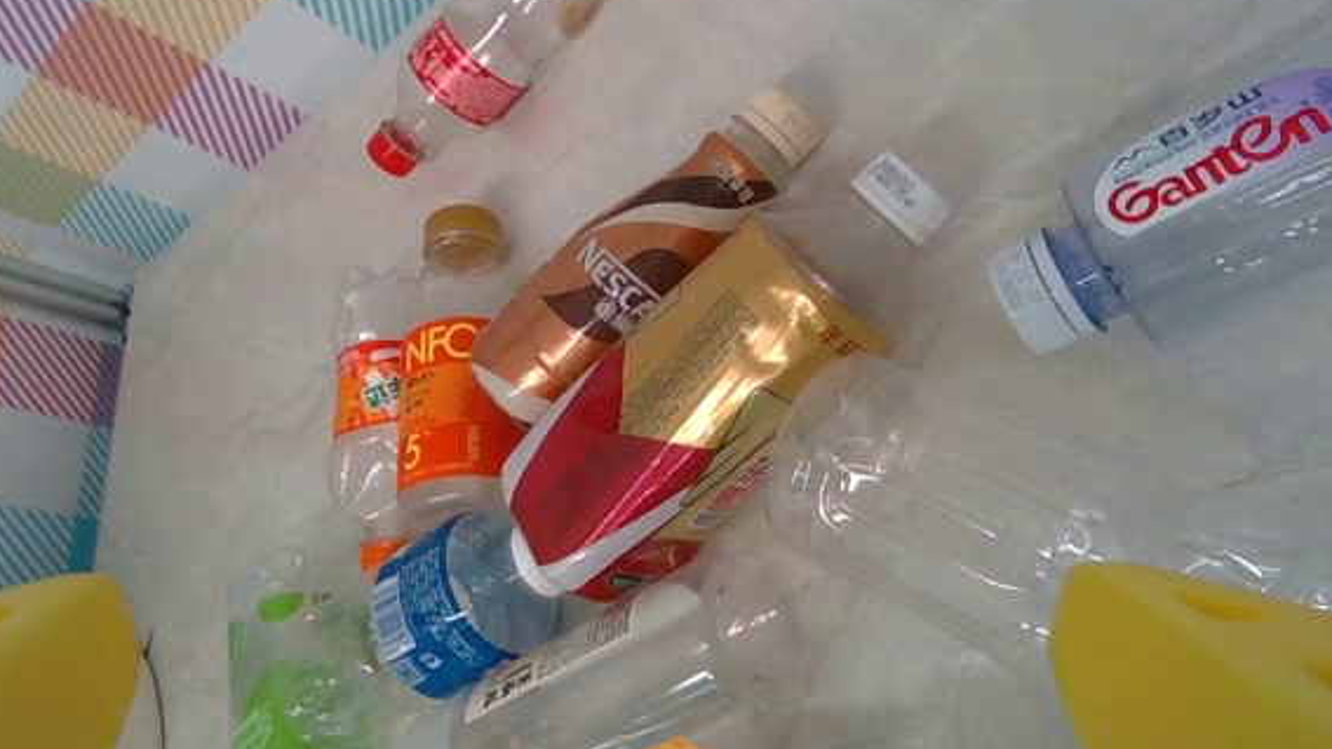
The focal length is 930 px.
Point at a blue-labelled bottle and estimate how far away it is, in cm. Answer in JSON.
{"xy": [1208, 212], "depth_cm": 22.1}
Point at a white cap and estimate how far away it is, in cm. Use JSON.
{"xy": [1032, 287], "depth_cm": 25.5}
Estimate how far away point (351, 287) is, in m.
0.469
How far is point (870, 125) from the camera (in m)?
0.359
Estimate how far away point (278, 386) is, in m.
0.606
